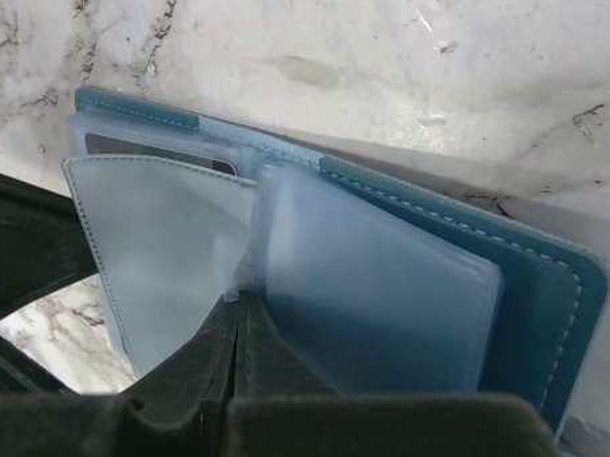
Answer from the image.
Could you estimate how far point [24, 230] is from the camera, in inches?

around 5.4in

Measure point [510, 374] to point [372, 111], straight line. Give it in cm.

around 5.7cm

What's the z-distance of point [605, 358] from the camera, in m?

around 0.098m

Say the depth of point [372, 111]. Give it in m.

around 0.108m

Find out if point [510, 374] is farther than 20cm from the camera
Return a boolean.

false

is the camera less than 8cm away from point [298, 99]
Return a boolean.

false

